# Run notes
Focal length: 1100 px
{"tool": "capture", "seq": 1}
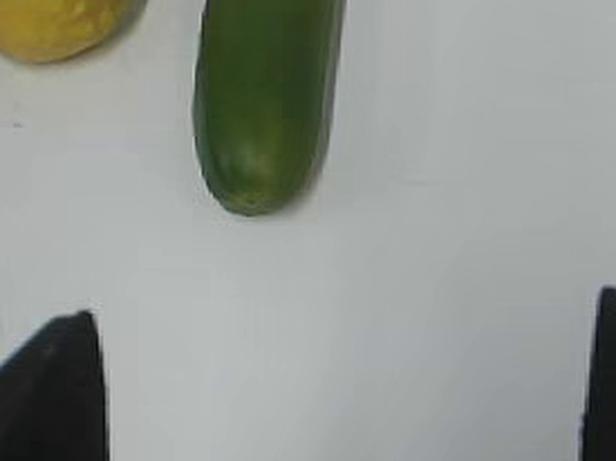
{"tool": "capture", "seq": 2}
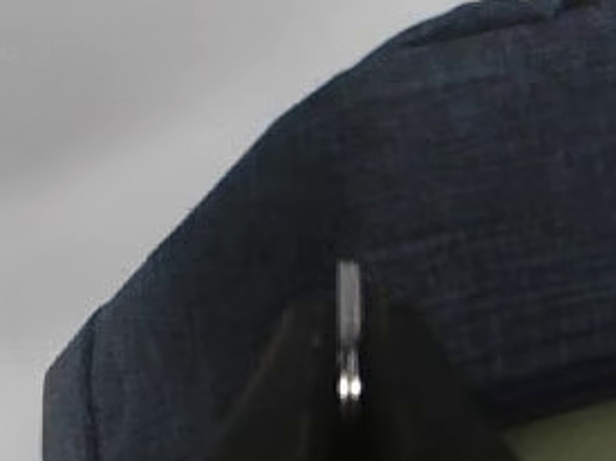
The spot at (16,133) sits 34.1 cm from the camera.
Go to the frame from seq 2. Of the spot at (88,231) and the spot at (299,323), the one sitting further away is the spot at (88,231).
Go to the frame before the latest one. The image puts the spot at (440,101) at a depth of 41.1 cm.
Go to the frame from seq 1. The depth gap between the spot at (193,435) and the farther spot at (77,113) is 6.4 cm.
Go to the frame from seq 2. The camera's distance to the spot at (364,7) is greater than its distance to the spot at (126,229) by 7.8 cm.
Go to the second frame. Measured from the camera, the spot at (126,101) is 35.9 cm away.
